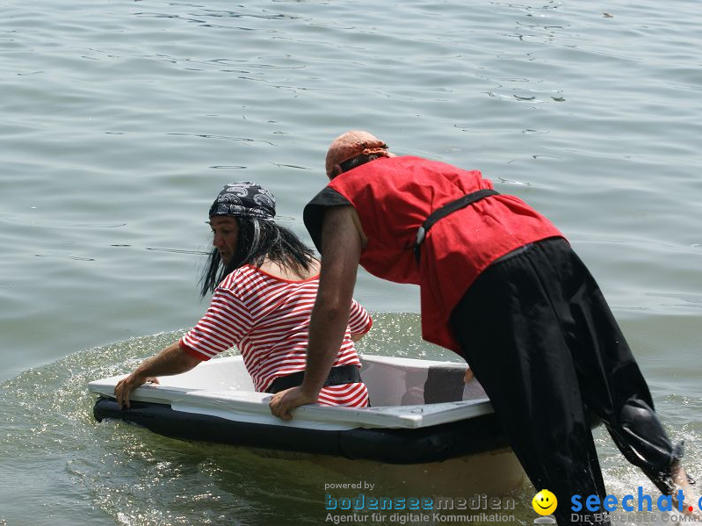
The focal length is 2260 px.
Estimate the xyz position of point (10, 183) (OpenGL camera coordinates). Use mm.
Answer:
(-2830, 658, -18784)

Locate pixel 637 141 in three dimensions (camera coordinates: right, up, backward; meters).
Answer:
(2.90, 1.23, -22.89)

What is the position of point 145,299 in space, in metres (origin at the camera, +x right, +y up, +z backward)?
(-1.36, -0.24, -14.88)

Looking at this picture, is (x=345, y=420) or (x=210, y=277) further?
(x=210, y=277)

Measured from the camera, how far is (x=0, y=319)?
46.3 feet

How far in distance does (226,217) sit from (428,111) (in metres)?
14.7

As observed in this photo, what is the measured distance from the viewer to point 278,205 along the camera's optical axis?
18.2 metres

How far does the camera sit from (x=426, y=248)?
26.4ft

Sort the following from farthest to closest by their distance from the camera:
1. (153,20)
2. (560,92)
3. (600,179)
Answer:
(153,20)
(560,92)
(600,179)

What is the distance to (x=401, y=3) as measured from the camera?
3691 centimetres

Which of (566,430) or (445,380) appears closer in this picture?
(566,430)

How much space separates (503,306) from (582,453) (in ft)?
2.03

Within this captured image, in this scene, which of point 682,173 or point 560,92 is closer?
point 682,173

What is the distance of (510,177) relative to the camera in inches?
791

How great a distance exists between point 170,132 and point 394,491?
13211 millimetres

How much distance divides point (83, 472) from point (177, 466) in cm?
45

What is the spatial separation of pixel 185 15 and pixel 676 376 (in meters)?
22.0

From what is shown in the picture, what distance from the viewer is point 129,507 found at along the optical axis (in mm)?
9863

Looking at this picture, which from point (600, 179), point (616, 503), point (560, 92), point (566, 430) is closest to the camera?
point (566, 430)

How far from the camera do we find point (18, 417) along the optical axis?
38.7 feet

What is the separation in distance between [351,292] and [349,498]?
166 cm

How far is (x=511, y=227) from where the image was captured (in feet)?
26.4

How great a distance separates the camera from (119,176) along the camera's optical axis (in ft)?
63.9
